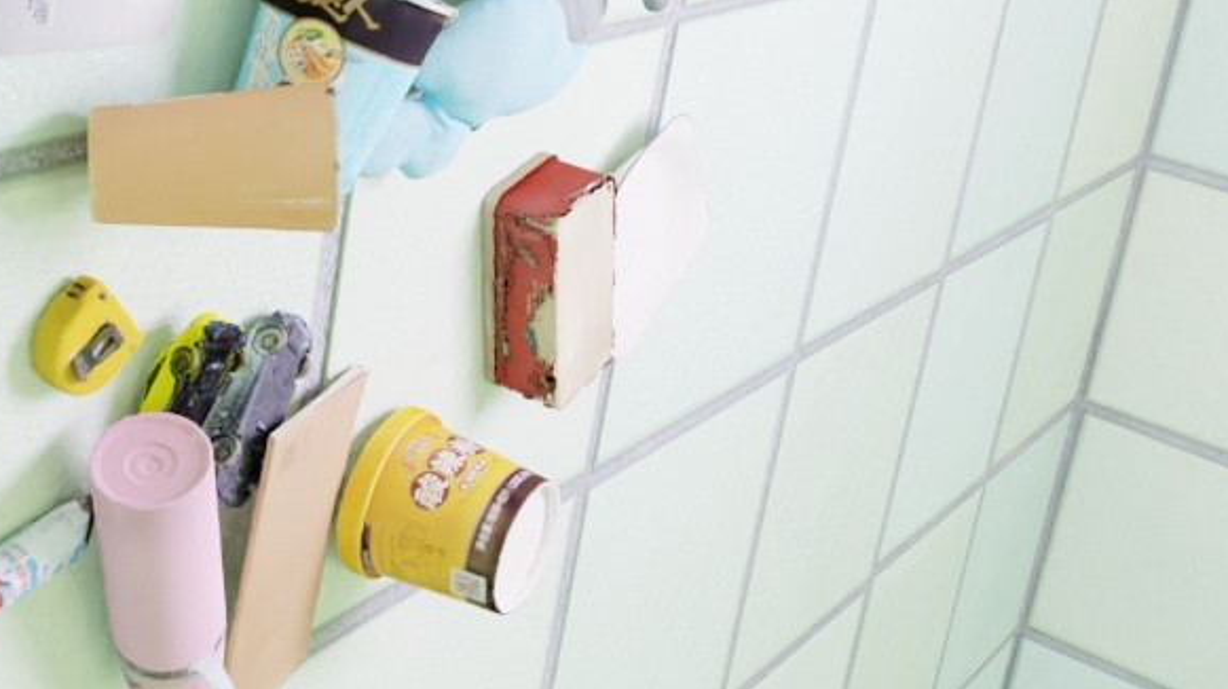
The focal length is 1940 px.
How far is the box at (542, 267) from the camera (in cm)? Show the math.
Opposite edges: (555, 156), (548, 408)
True size ≈ 17.9 cm
Apparent size = √((555 - 548)² + (408 - 156)²) = 252 px
Depth = focal length · true size / apparent size = 1940 · 17.9 / 252 = 137.8 cm
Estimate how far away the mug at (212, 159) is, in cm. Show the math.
Opposite edges: (87, 159), (338, 159)
True size ≈ 12.6 cm
Apparent size = 338 - 87 = 251 px
Depth = focal length · true size / apparent size = 1940 · 12.6 / 251 = 97.4 cm
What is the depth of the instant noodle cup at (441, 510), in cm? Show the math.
Opposite edges: (347, 475), (545, 545)
True size ≈ 14.0 cm
Apparent size = √((545 - 347)² + (545 - 475)²) = 210 px
Depth = focal length · true size / apparent size = 1940 · 14.0 / 210 = 129.3 cm
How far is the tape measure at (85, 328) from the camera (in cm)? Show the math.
Opposite edges: (40, 379), (118, 300)
True size ≈ 5.8 cm
Apparent size = √((118 - 40)² + (379 - 300)²) = 111 px
Depth = focal length · true size / apparent size = 1940 · 5.8 / 111 = 101.4 cm
